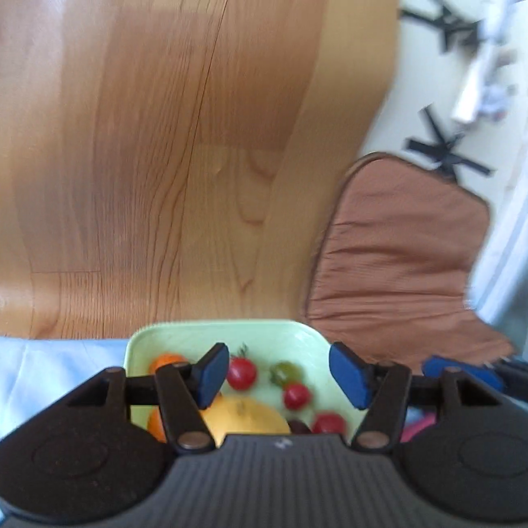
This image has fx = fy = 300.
If the hand sits mid-frame, which side of it, left or right, has less room to spare because of the light blue cloth seen at (x=32, y=366)?
=> Left.
Were the light blue cloth seen at (x=32, y=366) exchanged with an item placed at the very middle of the picture, in which direction, left or right, would the light blue cloth seen at (x=32, y=366) be carried?
=> Right.
